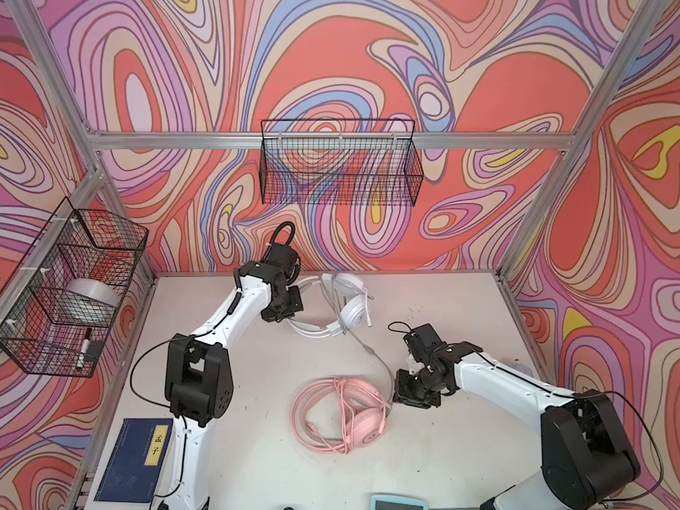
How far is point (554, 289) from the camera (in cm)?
103.1
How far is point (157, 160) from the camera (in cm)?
97.7
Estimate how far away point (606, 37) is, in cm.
79.2
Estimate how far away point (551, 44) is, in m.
0.803
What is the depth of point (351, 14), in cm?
76.8
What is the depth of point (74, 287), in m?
0.750
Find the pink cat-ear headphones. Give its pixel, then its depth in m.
(365, 411), 0.828 m
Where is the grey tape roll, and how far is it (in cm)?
(95, 302), 71.3 cm
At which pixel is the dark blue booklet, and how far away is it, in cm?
(132, 466), 83.0 cm
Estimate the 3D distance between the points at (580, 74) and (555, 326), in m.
0.614
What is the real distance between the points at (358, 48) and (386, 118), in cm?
16.9
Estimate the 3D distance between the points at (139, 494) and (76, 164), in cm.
78.1
